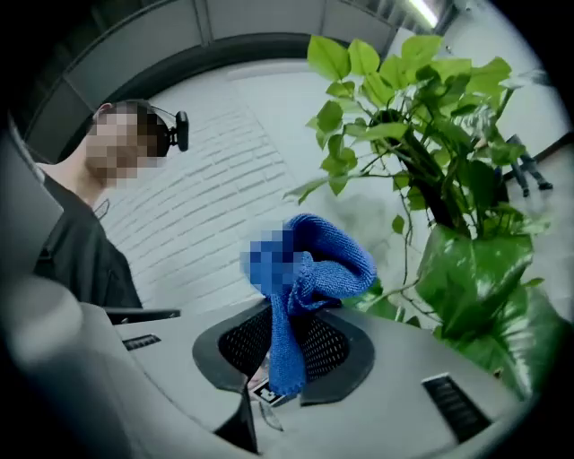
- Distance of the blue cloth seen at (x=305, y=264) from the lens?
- 8.9 cm.
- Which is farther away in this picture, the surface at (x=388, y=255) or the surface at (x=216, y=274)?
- The surface at (x=388, y=255).
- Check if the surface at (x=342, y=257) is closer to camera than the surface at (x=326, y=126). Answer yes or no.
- Yes.
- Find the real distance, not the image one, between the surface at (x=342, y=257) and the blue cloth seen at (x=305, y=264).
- 2.6 cm.
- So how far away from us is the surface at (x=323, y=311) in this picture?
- 7.7 cm.
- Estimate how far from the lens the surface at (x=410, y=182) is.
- 33.5 cm.
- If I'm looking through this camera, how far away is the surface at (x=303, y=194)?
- 30.4 cm.
